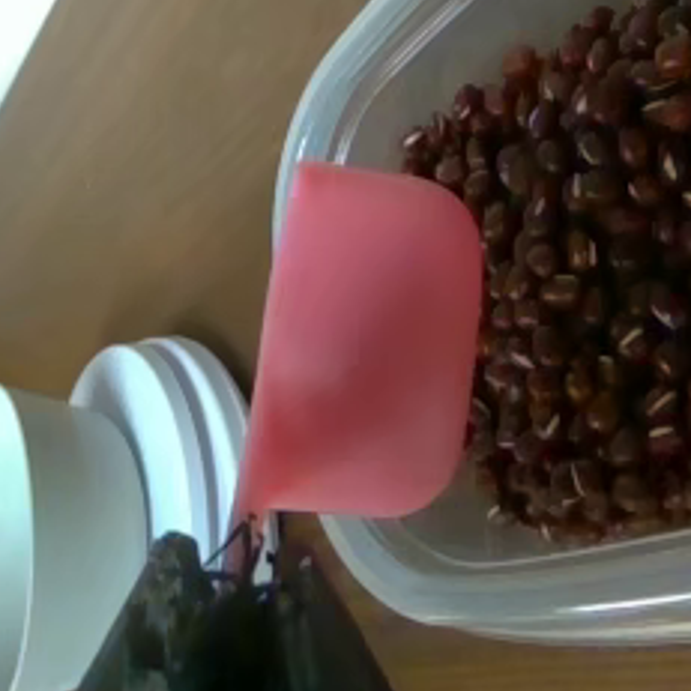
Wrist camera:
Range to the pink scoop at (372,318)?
The camera sees the pink scoop at (372,318) at a depth of 10.9 centimeters.
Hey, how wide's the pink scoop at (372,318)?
Side to side, the width of the pink scoop at (372,318) is about 2.5 centimeters.
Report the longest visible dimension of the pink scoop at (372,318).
Tip to tip, the pink scoop at (372,318) measures about 4.0 centimeters.
